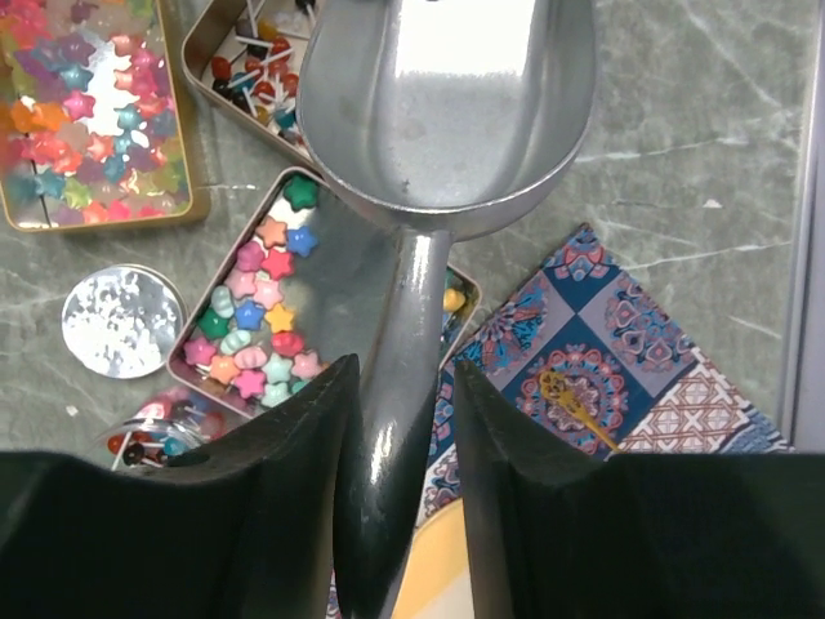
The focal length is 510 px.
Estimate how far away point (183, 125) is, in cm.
34.1
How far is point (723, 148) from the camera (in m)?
0.458
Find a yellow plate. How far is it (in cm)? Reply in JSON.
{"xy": [436, 592], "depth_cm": 44.6}
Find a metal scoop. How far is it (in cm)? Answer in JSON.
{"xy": [445, 108], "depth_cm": 16.4}
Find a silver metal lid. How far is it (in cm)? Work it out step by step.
Location: (124, 315)
Opposite edges: (95, 371), (146, 269)
Size in the image = sqrt((146 - 95)^2 + (371 - 269)^2) = 114 px
Actual size ≈ 8.5 cm
Distance = focal length * actual size / size in the image = 510 * 8.5 / 114 = 38.0 cm
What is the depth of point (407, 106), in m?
0.164
